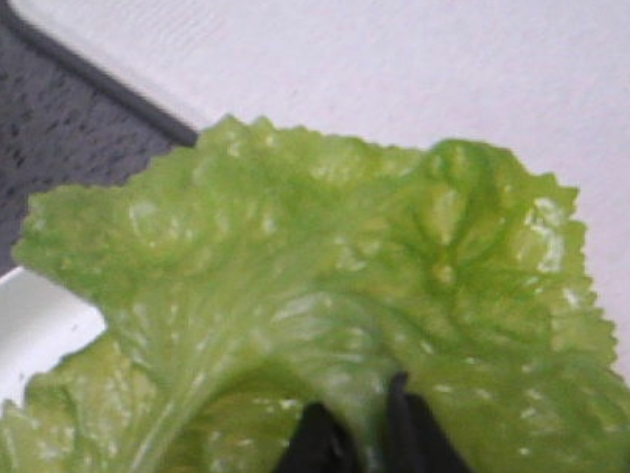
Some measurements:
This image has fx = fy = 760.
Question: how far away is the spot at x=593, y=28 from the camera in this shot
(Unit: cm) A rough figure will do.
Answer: about 28 cm

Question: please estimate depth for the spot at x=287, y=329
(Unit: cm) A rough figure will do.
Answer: about 12 cm

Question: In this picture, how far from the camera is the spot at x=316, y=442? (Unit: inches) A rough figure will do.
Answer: about 4 in

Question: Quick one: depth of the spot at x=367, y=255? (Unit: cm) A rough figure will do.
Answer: about 13 cm

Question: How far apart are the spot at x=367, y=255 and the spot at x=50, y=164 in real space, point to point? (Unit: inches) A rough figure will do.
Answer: about 6 in

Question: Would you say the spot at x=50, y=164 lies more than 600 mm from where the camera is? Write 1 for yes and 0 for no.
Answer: 0

